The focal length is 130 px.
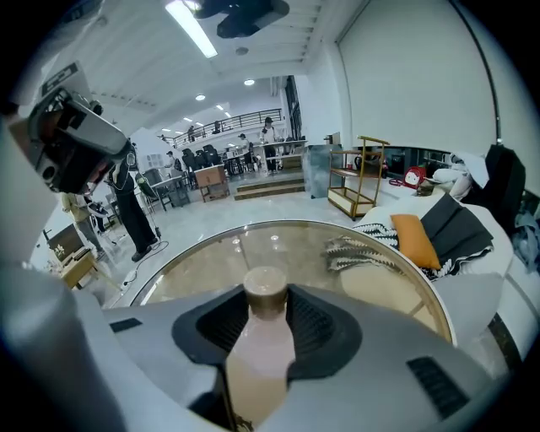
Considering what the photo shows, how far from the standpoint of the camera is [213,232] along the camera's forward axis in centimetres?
137.3

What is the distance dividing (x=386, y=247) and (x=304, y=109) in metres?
3.78

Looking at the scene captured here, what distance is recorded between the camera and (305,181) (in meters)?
2.18

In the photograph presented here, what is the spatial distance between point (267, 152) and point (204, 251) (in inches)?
120.75

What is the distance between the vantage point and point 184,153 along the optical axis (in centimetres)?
277.5

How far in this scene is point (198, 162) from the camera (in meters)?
3.10

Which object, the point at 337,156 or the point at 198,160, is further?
the point at 198,160

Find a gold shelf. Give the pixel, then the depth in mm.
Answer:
[359, 174], 995 mm

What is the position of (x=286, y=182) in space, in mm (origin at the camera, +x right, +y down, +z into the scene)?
(344, -802, 2590)

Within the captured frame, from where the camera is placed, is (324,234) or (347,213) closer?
(324,234)

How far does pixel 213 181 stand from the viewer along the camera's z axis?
8.243ft

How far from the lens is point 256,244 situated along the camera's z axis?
0.40 m

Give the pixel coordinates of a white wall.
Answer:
(414, 76)

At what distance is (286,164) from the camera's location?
3661mm

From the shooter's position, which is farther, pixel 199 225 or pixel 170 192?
pixel 170 192

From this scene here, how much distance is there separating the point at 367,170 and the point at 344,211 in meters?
0.55

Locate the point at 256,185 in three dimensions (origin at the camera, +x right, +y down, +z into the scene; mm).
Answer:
(-279, -761, 2642)

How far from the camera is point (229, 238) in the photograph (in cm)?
39.4

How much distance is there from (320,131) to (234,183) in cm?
218.2
